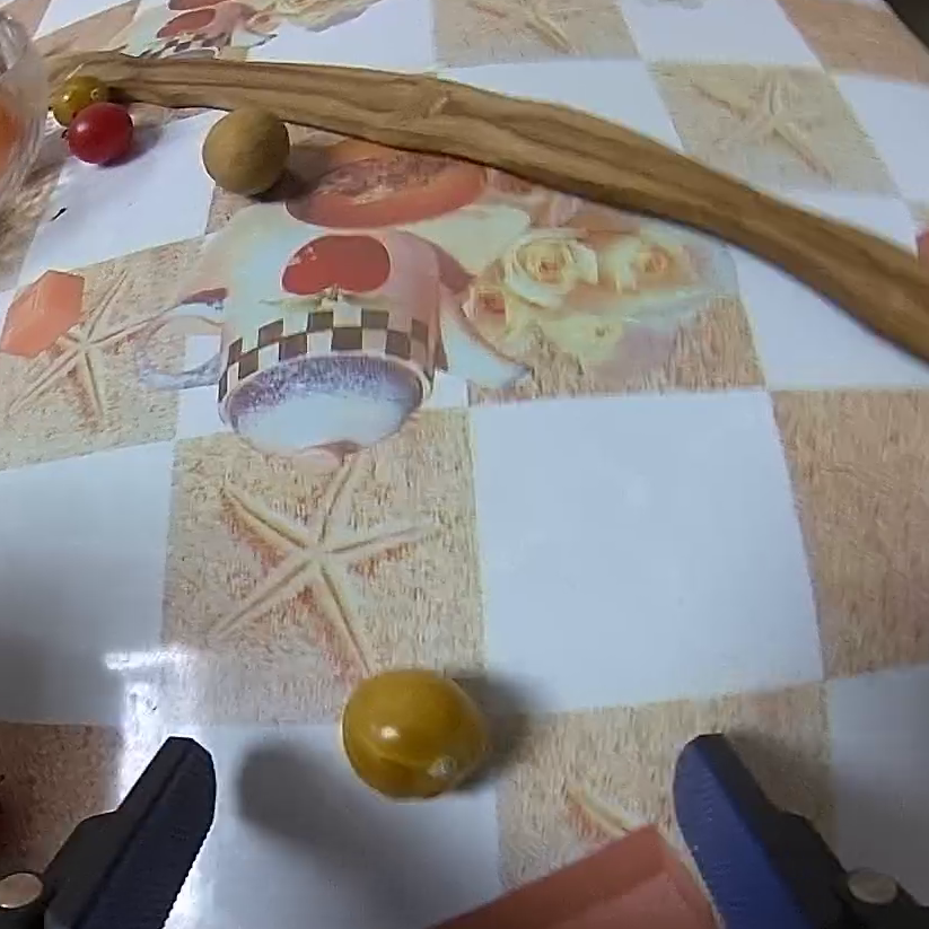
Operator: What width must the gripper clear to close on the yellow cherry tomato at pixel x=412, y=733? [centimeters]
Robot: about 2.4 centimetres
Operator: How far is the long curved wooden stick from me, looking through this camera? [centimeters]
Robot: about 12.6 centimetres
